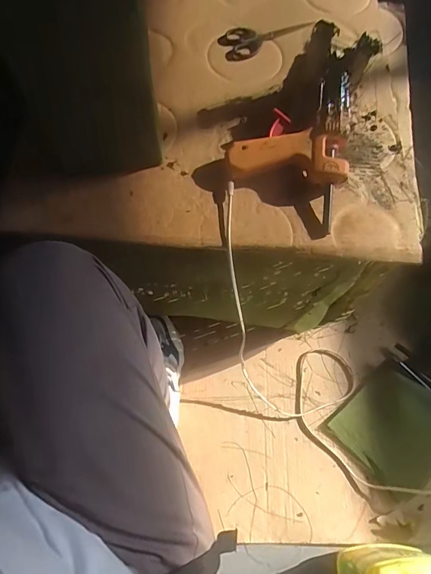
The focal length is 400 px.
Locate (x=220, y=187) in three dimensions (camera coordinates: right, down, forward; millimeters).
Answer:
(7, -137, 548)

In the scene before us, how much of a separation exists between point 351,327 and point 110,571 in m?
0.66

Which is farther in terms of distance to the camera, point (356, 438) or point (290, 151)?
point (356, 438)

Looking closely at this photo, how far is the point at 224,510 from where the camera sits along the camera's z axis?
69.3 cm

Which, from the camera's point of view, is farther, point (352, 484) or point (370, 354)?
point (370, 354)

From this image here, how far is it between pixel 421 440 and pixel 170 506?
569mm

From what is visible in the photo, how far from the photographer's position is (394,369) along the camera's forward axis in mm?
784

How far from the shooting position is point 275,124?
55.2 centimetres

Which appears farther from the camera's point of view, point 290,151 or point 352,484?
point 352,484

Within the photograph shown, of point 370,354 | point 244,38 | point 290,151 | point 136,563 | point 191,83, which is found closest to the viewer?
point 136,563

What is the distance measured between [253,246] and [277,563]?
0.54 m

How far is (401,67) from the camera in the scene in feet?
2.16

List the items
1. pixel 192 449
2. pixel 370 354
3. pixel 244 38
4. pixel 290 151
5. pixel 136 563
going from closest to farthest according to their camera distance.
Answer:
1. pixel 136 563
2. pixel 290 151
3. pixel 244 38
4. pixel 192 449
5. pixel 370 354

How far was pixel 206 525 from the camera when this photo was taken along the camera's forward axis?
40.1cm

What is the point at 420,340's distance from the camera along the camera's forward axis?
0.81m

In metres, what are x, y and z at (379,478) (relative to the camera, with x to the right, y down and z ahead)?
(0.299, 0.349, 0.729)

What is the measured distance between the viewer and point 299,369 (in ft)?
2.63

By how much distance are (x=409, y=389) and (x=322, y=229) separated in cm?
42.4

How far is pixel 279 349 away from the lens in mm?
815

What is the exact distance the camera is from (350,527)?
2.256 feet

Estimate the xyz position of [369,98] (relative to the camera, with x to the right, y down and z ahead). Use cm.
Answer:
(24.0, -29.4, 62.3)

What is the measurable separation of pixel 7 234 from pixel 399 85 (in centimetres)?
63.9

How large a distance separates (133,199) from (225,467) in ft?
1.63
